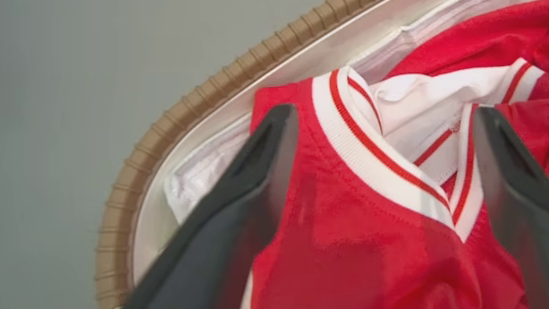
- distant one of the surface at <240, 207>, the surface at <349, 17>: the surface at <349, 17>
- proximity winner the surface at <21, 38> vs the surface at <365, 220>: the surface at <365, 220>
- Euclidean distance the surface at <365, 220> to the surface at <349, 17>: 0.093 m
